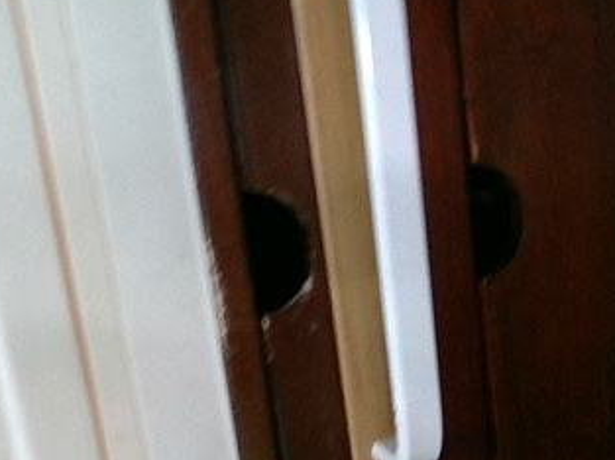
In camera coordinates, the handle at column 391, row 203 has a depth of 22.7 centimetres.
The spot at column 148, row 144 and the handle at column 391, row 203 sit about 7.4 centimetres from each other.
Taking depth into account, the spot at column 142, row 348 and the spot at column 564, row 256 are 15.8 centimetres apart.
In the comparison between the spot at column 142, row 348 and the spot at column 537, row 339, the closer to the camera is the spot at column 142, row 348.
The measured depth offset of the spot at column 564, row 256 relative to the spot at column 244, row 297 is 3.8 centimetres.
